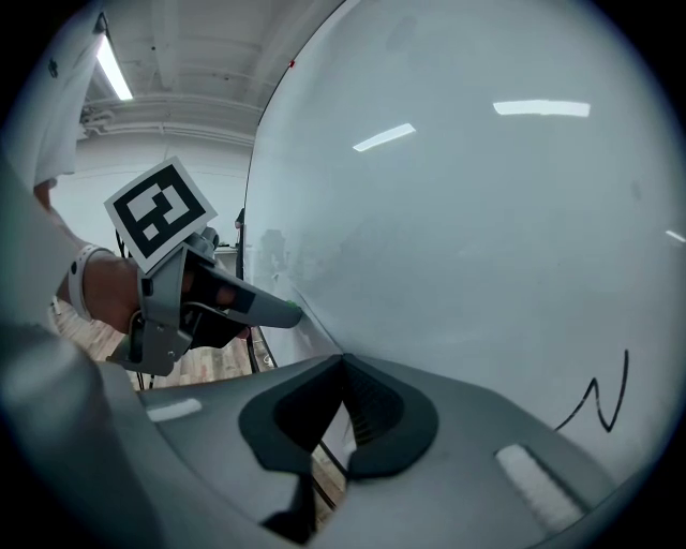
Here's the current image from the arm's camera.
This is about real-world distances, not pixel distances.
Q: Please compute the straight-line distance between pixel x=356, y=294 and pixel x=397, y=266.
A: Around 1.5in
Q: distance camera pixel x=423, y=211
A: Around 2.8in
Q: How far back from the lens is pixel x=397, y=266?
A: Around 3.4in
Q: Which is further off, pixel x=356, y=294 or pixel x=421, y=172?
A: Pixel x=356, y=294
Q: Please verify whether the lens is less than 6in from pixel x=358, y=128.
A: Yes
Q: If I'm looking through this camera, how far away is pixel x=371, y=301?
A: Around 4.0in
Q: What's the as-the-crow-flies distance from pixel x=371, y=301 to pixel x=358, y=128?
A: Around 5.1in
